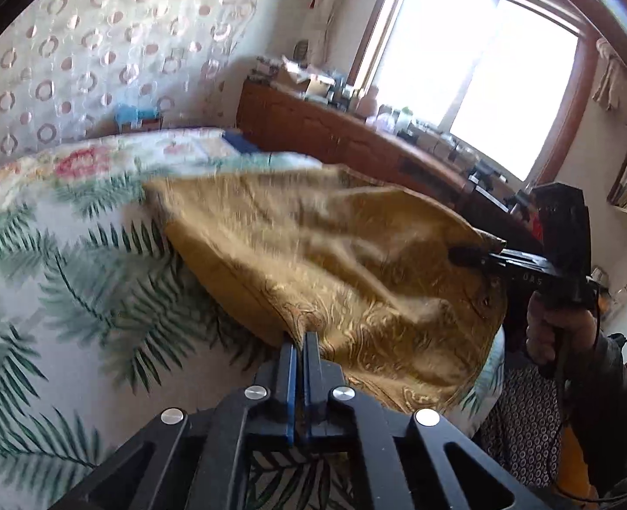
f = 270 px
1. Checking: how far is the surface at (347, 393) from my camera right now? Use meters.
About 0.073 meters.
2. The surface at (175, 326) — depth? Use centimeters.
About 16.8 centimeters.
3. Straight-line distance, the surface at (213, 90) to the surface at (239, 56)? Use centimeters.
About 32.1 centimeters.
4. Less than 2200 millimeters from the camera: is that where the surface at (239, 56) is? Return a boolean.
True
